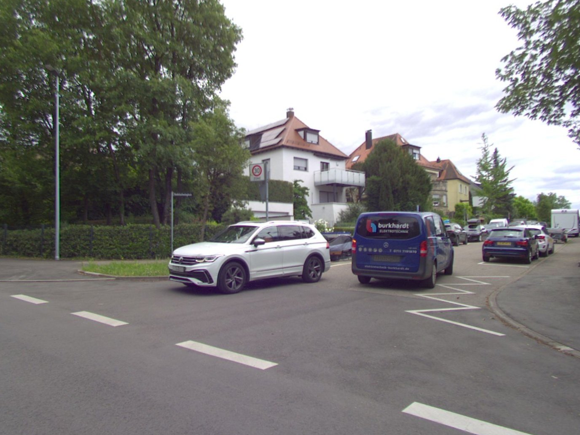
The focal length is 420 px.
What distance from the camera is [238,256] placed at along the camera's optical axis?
939cm

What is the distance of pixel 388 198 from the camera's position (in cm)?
4081

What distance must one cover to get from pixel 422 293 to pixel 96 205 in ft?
60.6

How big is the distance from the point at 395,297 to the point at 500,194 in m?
64.4

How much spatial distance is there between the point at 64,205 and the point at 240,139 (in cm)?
1286

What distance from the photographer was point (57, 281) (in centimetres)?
1134

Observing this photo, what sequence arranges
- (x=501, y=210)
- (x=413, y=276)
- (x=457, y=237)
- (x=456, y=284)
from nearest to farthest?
(x=413, y=276) < (x=456, y=284) < (x=457, y=237) < (x=501, y=210)

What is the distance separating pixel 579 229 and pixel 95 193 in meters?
42.7

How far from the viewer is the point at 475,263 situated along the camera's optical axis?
17486 millimetres

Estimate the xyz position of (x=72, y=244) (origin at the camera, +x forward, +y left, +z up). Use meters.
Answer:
(17.88, 9.53, -1.15)

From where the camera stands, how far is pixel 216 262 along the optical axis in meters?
8.96

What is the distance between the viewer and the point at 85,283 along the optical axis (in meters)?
10.9

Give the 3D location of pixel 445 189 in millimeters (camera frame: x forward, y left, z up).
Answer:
(54662, -19625, 3479)

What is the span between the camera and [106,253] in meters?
17.9

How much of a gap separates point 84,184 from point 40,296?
45.1ft

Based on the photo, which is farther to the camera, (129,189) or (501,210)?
(501,210)

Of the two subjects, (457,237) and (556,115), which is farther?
(457,237)

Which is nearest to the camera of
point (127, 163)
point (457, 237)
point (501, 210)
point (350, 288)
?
point (350, 288)

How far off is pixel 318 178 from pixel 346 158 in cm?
505

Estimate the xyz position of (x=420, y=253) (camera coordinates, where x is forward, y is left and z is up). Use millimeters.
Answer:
(9451, -2849, -771)

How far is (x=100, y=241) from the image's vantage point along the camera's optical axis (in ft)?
58.6

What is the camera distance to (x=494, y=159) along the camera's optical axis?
7144 centimetres

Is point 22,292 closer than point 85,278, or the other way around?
point 22,292
